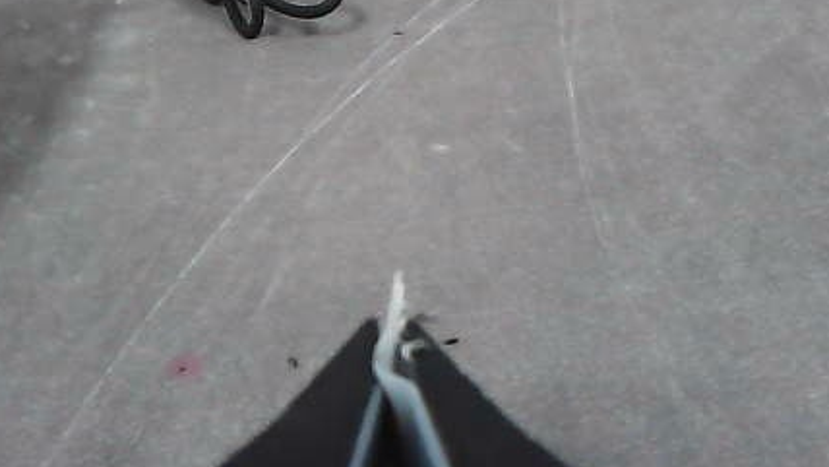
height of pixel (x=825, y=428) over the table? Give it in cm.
Its height is 0.0 centimeters.
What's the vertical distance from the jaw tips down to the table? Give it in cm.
The tips are 11.2 centimeters up.
